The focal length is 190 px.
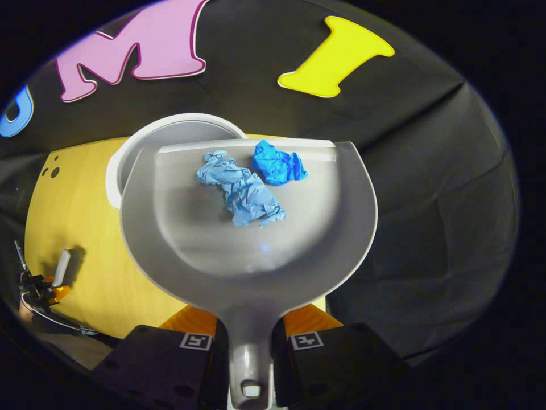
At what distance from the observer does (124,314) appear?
236 mm

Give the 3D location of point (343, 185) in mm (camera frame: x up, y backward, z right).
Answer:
(22, -170, 70)

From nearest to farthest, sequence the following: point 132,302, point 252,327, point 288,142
point 252,327 → point 288,142 → point 132,302

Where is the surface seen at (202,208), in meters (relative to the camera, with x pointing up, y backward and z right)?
(-0.004, -0.156, -0.063)

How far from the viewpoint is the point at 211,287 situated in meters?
0.119

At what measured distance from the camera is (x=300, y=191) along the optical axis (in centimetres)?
16.8

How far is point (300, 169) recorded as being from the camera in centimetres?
16.3

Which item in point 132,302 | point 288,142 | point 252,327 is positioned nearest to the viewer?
point 252,327

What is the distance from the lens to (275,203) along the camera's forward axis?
0.160 metres

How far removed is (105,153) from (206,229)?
1.694ft

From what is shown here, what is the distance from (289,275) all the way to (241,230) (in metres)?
0.060

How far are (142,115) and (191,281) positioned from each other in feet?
1.196

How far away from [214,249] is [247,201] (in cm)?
5.5

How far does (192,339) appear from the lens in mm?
55

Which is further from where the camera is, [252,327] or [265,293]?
[265,293]

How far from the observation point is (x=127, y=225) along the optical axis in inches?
4.12

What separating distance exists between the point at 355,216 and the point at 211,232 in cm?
12.7

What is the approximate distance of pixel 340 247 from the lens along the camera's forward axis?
0.140 metres

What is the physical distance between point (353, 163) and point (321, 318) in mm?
153

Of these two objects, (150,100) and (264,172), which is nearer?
(264,172)

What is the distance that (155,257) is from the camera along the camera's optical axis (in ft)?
0.375

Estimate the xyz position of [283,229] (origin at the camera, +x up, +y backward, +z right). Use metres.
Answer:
(-0.024, -0.160, 0.010)

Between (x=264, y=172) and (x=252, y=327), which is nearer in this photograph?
(x=252, y=327)
